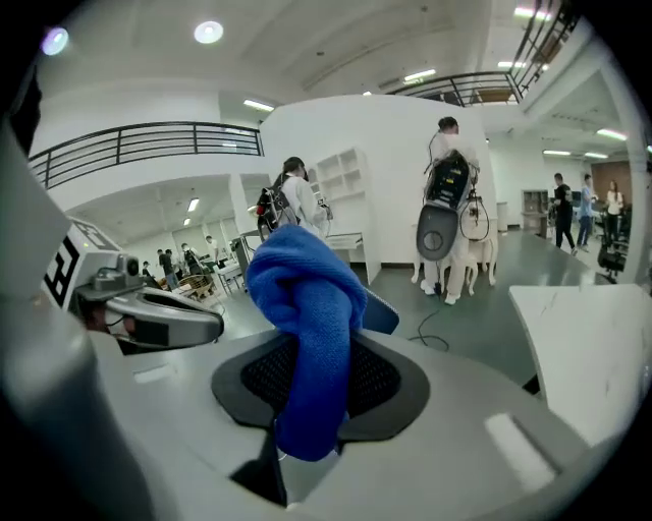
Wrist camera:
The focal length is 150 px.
[request] In this picture, how far from the camera is point [402, 134]? Reply in plain English.
[reply] Point [402, 134] is at a depth of 1.580 m.
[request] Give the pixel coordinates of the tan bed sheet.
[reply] This photo doesn't show any tan bed sheet.
[request] Point to a vivid royal-blue cloth.
[reply] [303, 304]
[request] Depth reading at point [321, 306]? Reply in plain English.
[reply] The camera is separated from point [321, 306] by 0.087 m.
